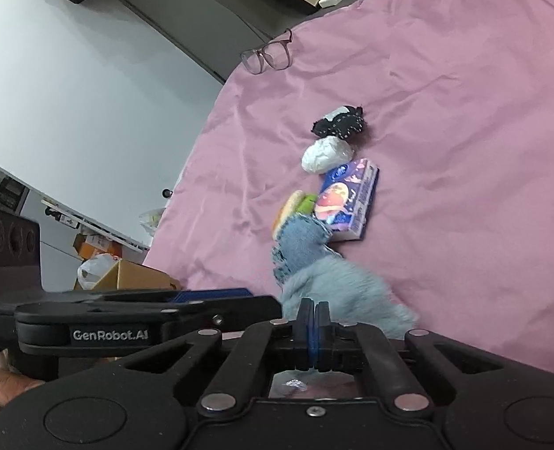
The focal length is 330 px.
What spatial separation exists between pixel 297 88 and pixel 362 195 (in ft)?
0.760

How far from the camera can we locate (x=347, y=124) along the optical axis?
0.301 meters

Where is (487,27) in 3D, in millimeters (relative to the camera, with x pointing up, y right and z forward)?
(205, 206, 239)

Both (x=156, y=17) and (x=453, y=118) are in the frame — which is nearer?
(x=453, y=118)

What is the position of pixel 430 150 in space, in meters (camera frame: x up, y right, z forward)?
(0.063, 0.125, 0.247)

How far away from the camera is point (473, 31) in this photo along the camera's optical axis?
0.252m

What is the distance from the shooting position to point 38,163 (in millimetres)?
1078

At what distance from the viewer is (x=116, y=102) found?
127.8cm

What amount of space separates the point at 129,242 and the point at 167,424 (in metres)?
1.739

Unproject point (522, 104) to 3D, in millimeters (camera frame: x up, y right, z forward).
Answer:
(98, 191, 195)

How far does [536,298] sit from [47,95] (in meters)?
1.557

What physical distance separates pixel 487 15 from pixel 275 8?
525 mm

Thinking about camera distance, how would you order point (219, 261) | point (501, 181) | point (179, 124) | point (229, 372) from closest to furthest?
point (229, 372)
point (501, 181)
point (219, 261)
point (179, 124)

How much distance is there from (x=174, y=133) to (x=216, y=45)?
1.515 feet

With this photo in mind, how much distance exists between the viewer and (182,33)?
52.64 inches

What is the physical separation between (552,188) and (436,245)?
9.4cm

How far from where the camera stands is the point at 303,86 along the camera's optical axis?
1.358 ft

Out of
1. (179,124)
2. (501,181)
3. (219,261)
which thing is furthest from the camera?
(179,124)

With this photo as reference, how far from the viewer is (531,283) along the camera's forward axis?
0.495ft

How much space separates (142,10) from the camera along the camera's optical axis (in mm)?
1227

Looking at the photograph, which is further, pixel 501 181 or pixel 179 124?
pixel 179 124

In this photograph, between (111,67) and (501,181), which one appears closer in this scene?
(501,181)

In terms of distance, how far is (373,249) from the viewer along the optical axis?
9.72 inches
